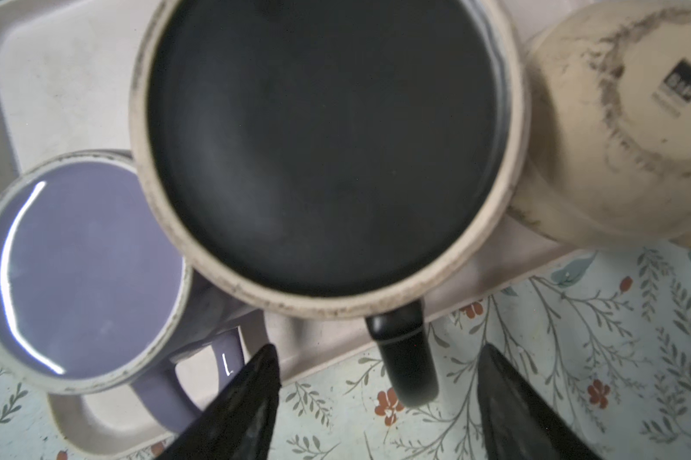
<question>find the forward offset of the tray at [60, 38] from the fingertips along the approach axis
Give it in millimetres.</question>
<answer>148 millimeters.</answer>
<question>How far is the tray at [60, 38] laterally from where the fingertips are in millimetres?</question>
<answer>Left by 211 millimeters.</answer>
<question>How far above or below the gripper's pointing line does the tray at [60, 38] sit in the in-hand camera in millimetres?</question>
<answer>Up by 88 millimeters.</answer>
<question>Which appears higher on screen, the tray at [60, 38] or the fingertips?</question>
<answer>The tray at [60, 38].</answer>
